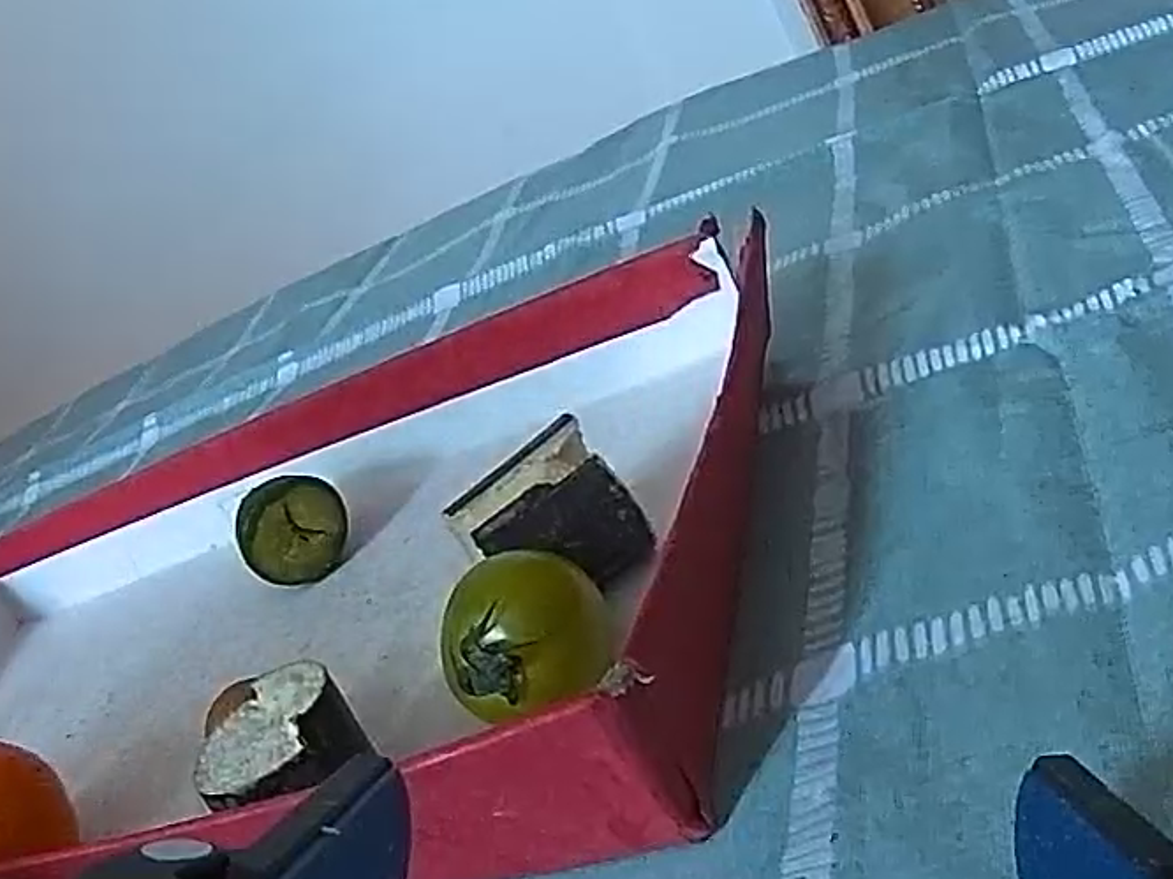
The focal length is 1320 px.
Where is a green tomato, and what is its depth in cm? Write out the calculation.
Position in the image: (522, 633)
Opposite edges: (441, 658), (605, 604)
Span in the image = √((605 − 441)² + (658 − 604)²) = 173 px
Physical span ≈ 3.2 cm
Depth = focal length × physical span ÷ span in the image = 1320 × 3.2 ÷ 173 = 24.4 cm
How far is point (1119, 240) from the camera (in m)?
0.318
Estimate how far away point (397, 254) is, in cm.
67.6
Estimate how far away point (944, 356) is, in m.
0.307
